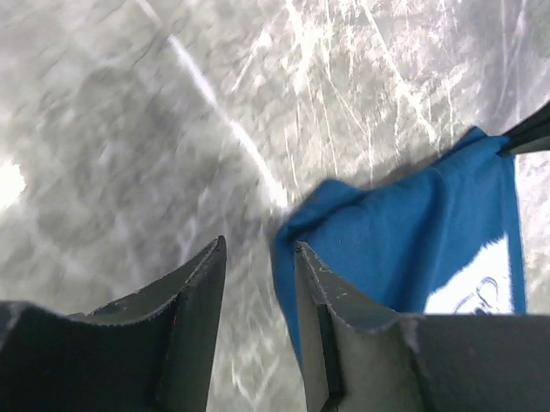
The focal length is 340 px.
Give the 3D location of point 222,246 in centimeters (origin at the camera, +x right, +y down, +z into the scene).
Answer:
(-2.1, 1.6, 14.0)

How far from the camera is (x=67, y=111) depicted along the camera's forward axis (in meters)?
0.13

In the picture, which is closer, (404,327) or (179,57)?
(404,327)

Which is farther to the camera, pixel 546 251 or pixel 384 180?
pixel 546 251

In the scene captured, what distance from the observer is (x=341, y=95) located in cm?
19.2

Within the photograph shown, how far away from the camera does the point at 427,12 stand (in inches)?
8.63

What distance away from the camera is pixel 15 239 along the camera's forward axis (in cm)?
12.3

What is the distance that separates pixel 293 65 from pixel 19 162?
0.416 ft

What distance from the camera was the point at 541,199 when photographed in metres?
0.35

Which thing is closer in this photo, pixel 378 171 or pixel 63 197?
pixel 63 197

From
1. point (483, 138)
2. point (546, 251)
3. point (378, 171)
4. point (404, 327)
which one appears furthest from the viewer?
point (546, 251)

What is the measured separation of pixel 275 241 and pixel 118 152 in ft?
0.29

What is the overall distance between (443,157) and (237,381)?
0.21 m

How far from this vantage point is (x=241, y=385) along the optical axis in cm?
18.5

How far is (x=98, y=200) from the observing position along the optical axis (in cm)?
13.6

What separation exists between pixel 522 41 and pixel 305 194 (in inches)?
9.83

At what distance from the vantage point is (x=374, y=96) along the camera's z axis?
0.21m

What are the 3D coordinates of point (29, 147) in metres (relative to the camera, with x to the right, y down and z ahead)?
(-0.089, -0.021, 0.122)

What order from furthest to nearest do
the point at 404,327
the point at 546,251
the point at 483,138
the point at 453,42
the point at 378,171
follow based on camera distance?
the point at 546,251, the point at 483,138, the point at 453,42, the point at 378,171, the point at 404,327

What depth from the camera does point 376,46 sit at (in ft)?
0.66

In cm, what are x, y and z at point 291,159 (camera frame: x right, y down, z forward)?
(0.9, -2.4, 18.1)

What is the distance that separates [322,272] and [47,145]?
109 millimetres

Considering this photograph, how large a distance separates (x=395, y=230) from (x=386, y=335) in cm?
17.2
